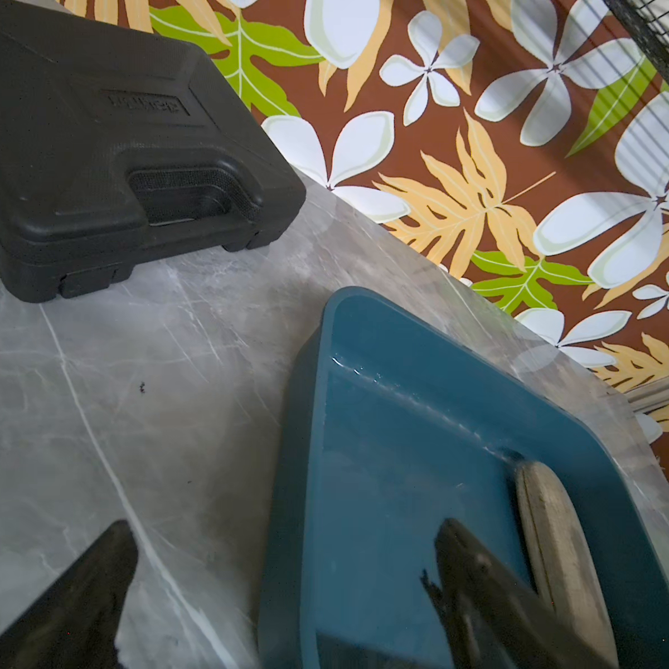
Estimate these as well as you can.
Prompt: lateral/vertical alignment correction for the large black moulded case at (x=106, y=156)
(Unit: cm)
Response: left by 10.4, up by 7.4

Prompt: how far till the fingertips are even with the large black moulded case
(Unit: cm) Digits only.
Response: 17.6

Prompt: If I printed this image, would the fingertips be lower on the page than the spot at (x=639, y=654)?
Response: no

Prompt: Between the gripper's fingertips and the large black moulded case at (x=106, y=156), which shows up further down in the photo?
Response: the gripper's fingertips

